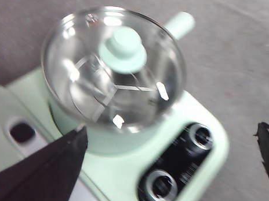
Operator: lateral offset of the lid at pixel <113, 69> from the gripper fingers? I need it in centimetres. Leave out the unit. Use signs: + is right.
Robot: -6.2
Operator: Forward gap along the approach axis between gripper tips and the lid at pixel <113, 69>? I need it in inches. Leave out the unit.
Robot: 5.8
